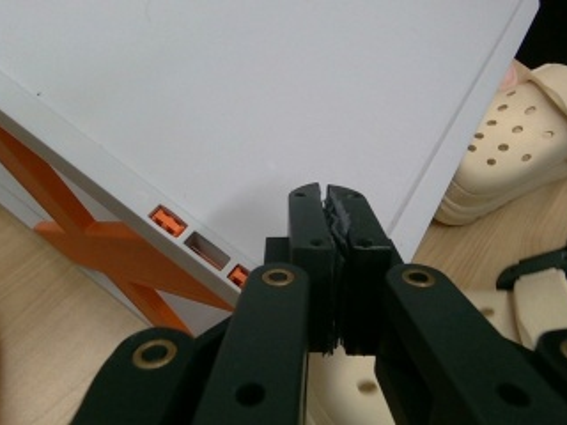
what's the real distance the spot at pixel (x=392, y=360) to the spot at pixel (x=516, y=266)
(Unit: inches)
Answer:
~7 in
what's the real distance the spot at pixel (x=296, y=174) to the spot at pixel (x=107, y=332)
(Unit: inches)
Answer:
~7 in
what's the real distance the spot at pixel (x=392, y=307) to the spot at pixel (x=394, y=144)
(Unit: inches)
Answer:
~3 in
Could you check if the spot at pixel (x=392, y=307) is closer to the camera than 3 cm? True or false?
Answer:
False.
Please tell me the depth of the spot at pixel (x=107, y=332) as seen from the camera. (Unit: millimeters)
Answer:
It's roughly 242 mm from the lens.
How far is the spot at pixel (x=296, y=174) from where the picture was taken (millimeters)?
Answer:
Its depth is about 122 mm.
